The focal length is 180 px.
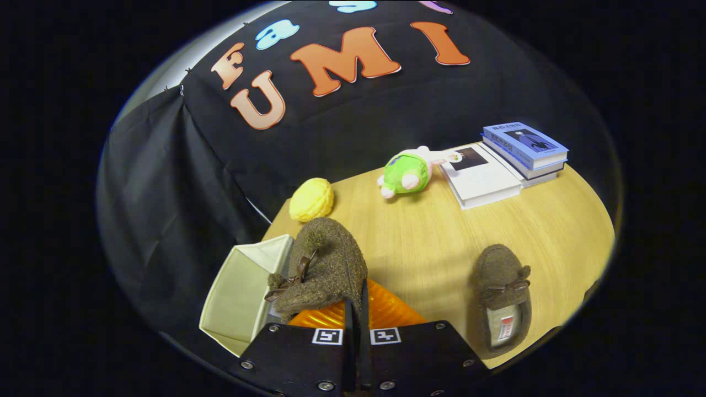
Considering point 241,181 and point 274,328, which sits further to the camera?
point 241,181

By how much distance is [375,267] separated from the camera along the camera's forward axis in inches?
13.66

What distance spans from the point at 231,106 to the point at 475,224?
44.30 inches

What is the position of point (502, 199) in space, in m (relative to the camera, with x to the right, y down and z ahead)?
(0.322, -0.016, 0.312)

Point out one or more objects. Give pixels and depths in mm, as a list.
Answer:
- open box (242, 292): 283 mm

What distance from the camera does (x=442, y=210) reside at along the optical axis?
0.382 m

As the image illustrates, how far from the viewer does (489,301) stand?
5.95 inches

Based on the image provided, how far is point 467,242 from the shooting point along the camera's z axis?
29.3 centimetres

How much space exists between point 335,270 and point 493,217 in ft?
1.138

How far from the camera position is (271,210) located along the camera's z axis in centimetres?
108.1

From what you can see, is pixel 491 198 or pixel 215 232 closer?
pixel 491 198

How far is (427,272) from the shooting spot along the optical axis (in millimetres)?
286

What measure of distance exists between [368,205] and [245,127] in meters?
0.766

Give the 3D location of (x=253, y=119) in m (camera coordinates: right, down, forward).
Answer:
(-0.499, -0.474, 0.663)

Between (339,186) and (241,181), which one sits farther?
(241,181)

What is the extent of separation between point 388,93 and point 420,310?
0.717m

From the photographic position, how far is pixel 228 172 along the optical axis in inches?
34.20

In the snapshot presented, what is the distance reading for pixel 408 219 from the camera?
414mm
